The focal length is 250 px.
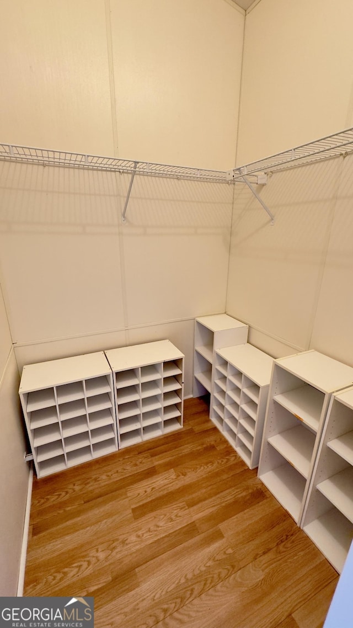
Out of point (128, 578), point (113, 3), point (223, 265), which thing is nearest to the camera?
point (128, 578)

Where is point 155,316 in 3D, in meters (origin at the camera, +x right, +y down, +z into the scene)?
(-0.19, 0.02, 2.28)

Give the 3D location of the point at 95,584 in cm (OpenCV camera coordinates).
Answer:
(-41, 137, 126)

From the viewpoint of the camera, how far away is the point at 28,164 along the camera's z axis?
1548 millimetres

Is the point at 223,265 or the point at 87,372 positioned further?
the point at 223,265

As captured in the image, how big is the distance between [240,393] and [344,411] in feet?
2.79

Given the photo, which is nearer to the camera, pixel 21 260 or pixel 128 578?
pixel 128 578

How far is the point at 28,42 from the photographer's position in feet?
4.61

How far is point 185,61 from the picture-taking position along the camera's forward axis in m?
1.82

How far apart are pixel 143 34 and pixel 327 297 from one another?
211 centimetres

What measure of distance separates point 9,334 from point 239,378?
5.75 ft

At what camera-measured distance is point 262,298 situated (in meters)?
2.11

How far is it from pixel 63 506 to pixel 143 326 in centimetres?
138

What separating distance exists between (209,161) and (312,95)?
0.81 meters

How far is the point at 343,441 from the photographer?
132cm

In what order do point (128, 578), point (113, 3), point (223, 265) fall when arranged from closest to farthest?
point (128, 578) < point (113, 3) < point (223, 265)

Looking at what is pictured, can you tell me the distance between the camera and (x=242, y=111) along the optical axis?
81.4 inches

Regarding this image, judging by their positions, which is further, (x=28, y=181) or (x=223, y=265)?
(x=223, y=265)

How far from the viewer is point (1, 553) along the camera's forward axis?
1027 mm

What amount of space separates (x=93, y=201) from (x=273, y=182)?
1.32 m

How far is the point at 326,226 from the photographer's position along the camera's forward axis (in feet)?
4.97

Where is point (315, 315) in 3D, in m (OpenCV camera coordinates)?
(0.93, 0.01, 1.66)
